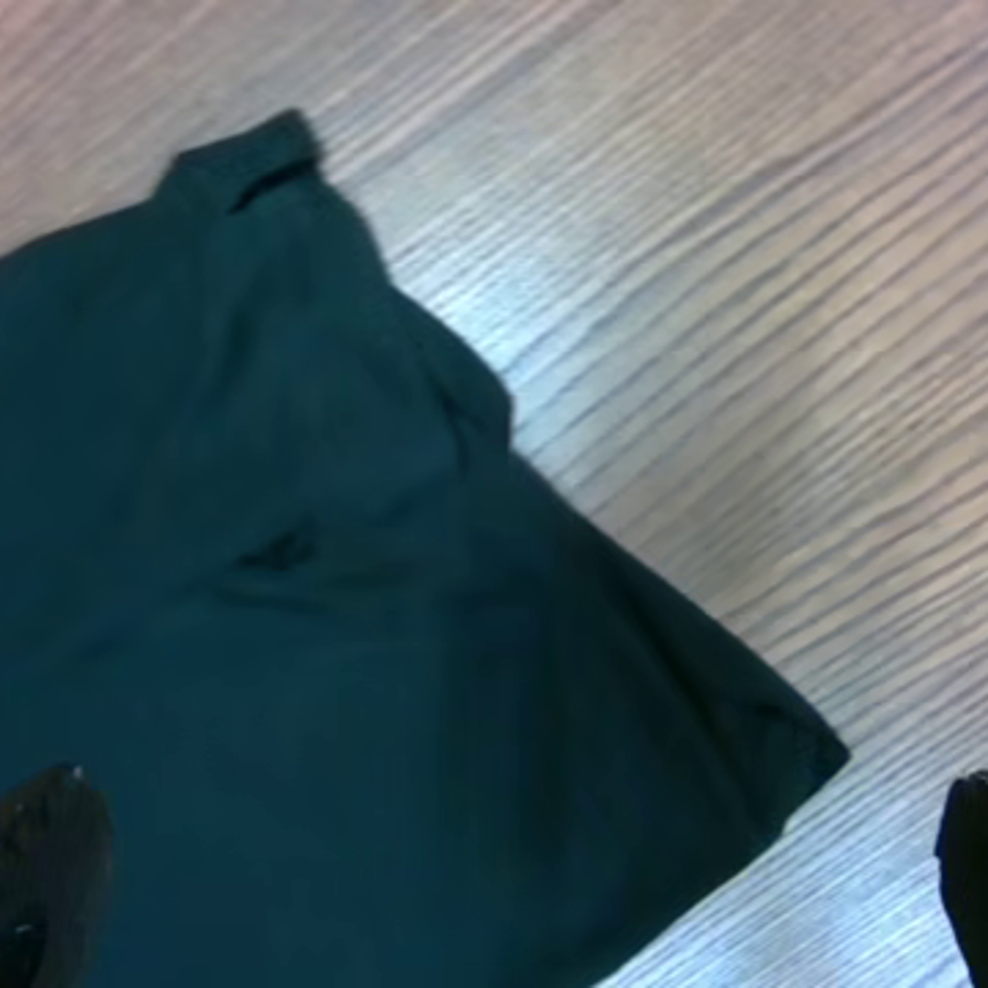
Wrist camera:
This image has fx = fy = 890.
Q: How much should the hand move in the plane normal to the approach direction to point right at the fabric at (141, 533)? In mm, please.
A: left 146 mm / down 84 mm
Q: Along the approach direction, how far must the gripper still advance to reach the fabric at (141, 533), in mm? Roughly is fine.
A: about 228 mm
